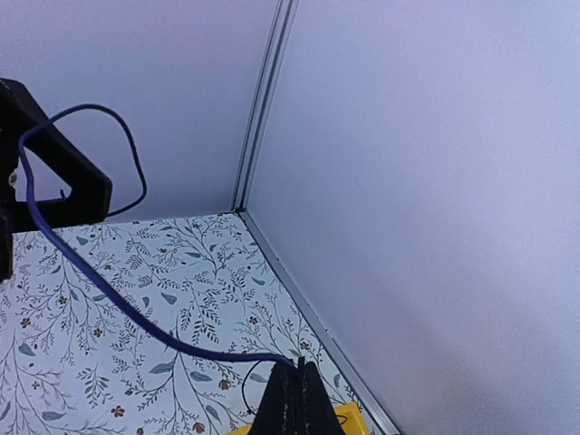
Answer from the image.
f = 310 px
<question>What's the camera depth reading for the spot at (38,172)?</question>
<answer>Relative to the camera, the spot at (38,172) sits at a depth of 482 millimeters.</answer>
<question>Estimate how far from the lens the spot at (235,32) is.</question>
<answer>Measured from the camera, the spot at (235,32) is 528 millimeters away.</answer>
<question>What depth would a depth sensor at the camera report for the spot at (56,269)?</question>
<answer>The camera sees the spot at (56,269) at a depth of 430 millimeters.</answer>
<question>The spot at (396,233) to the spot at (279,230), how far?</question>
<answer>distance from the spot at (396,233) to the spot at (279,230) is roughly 300 millimeters</answer>
